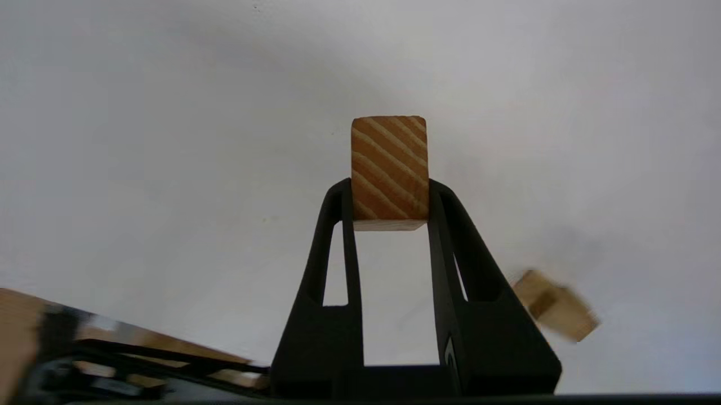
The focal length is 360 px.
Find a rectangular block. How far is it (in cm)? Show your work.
Location: (389, 138)
Edges: (351, 173), (427, 173)
Span in the image = 427 - 351 = 76 px
True span ≈ 2.4 cm
Distance = focal length * true span / span in the image = 360 * 2.4 / 76 = 11.4 cm
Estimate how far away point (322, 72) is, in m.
0.247
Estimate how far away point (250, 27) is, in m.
0.230
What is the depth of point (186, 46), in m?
0.231
